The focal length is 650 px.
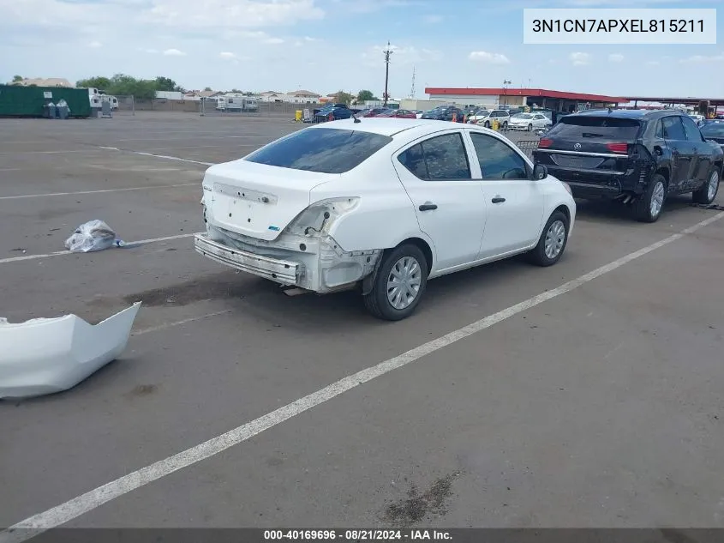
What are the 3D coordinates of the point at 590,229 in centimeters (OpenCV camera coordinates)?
(357, -66, 1013)

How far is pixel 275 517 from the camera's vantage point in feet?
10.2

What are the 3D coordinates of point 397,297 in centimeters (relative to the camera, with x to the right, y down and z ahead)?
(31, 22, 561)

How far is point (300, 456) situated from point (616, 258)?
6.09 metres

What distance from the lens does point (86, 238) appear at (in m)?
7.78

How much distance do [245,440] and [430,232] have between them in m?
2.68

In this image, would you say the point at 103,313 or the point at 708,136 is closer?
the point at 103,313

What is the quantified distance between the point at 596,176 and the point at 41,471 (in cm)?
902

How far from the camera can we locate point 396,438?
3818mm

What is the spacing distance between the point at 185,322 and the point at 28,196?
24.8ft

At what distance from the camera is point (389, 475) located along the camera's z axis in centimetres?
346

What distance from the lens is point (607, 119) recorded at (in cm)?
1039

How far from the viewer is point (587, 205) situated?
40.5 feet

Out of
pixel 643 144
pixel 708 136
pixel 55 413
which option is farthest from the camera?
pixel 708 136

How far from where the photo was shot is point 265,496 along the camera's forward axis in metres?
3.24

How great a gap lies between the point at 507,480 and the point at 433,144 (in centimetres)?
340

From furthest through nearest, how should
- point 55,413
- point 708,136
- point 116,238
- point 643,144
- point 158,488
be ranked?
point 708,136, point 643,144, point 116,238, point 55,413, point 158,488

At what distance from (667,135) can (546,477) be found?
907cm

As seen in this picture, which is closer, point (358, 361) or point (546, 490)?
point (546, 490)

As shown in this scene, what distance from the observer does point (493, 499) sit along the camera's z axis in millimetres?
3293

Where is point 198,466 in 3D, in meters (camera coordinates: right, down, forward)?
(-0.87, 1.04, 3.47)

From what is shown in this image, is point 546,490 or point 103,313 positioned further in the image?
point 103,313

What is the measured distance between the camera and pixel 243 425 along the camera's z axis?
3898 millimetres
